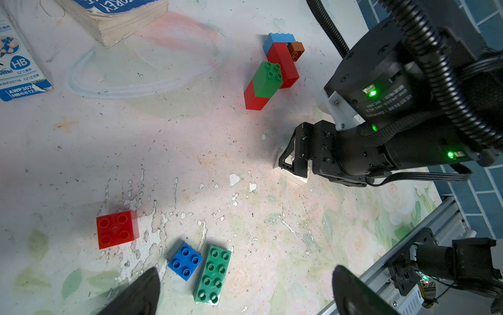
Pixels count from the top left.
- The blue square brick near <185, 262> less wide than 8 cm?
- yes
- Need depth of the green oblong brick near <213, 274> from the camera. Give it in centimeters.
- In camera coordinates, the green oblong brick near <213, 274> has a depth of 23.3 cm.
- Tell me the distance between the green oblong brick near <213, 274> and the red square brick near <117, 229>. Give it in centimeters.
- The Euclidean distance from the green oblong brick near <213, 274> to the red square brick near <117, 229> measures 12.5 cm.
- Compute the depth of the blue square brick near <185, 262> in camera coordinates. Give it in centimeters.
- Judging by eye, the blue square brick near <185, 262> is 22.4 cm from the camera.
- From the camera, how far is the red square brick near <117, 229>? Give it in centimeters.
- From the lens, the red square brick near <117, 229> is about 19.0 cm away.
